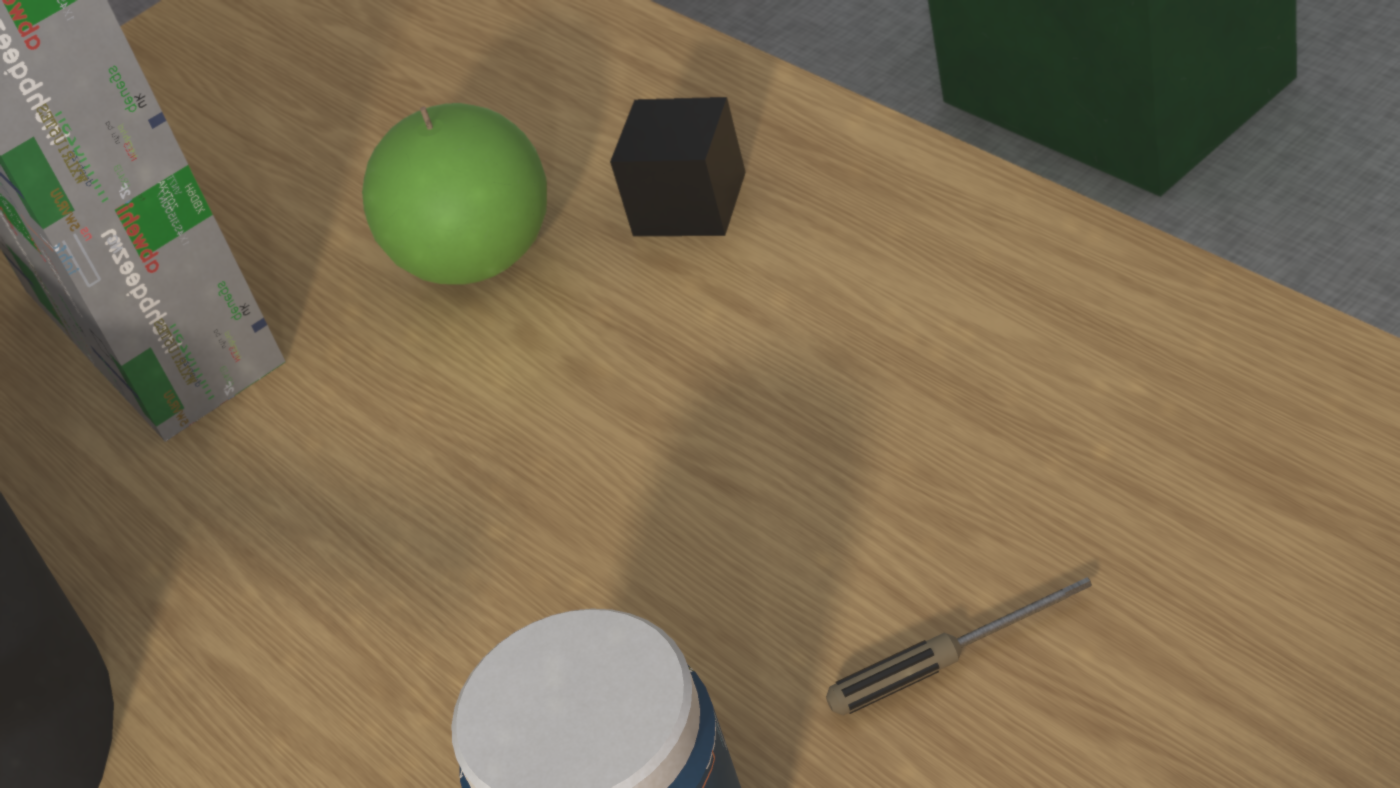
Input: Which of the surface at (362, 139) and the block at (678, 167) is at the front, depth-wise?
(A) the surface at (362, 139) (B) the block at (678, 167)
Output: B
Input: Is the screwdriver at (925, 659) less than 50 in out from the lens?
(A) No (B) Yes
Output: B
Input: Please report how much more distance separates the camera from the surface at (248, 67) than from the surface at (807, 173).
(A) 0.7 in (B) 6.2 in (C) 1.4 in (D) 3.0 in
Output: B
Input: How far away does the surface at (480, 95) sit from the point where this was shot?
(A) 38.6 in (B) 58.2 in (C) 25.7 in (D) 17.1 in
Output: A
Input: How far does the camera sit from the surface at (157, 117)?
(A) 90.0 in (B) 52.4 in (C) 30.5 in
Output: C
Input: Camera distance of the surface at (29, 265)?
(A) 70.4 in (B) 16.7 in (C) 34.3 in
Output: C
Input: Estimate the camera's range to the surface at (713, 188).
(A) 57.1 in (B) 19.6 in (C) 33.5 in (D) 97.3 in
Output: C
